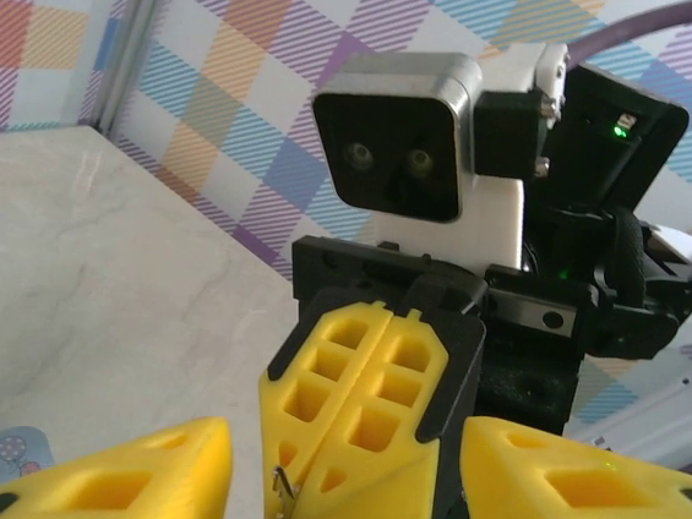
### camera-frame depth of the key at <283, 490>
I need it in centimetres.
~10.4 cm

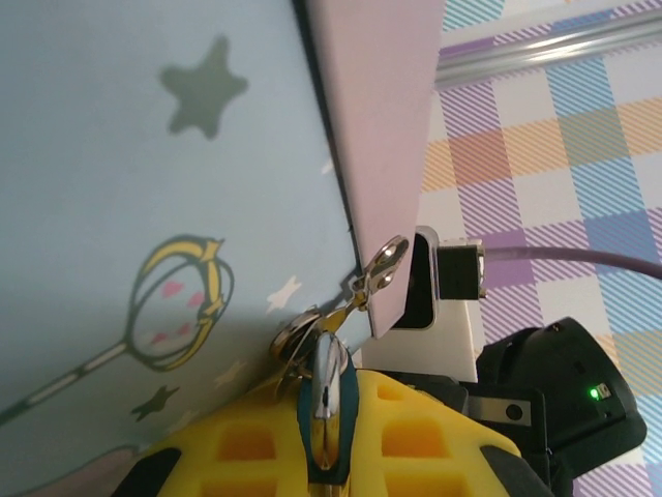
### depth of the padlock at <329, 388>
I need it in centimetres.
~6.7 cm

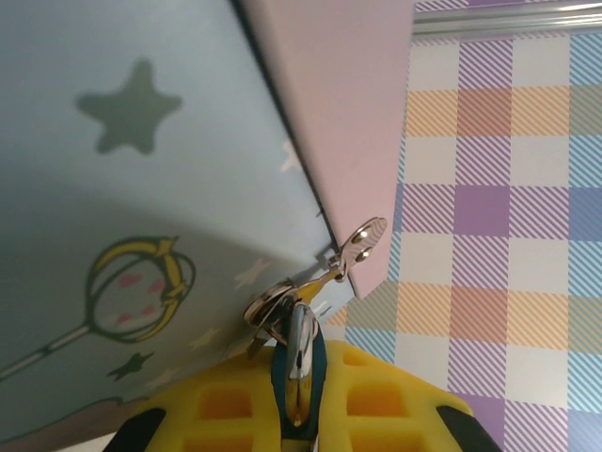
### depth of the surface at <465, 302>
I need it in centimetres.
~62.1 cm

